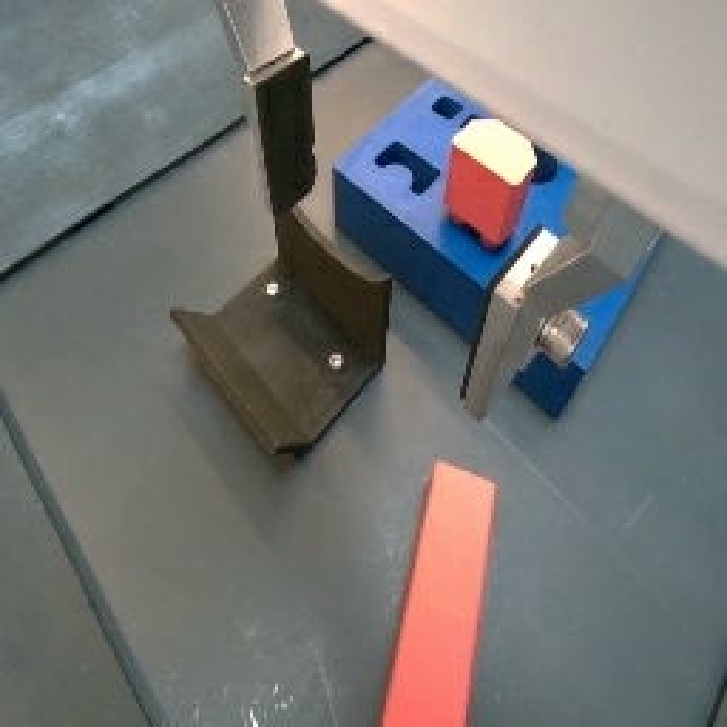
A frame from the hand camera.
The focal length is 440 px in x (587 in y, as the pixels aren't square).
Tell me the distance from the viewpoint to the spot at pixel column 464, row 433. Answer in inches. I'd estimate 12.6 in.
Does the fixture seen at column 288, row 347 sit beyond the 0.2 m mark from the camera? Yes
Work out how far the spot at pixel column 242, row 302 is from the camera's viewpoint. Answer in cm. 36.2 cm from the camera.
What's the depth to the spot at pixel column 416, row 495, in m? It's 0.300 m away.
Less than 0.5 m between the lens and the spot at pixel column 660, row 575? Yes
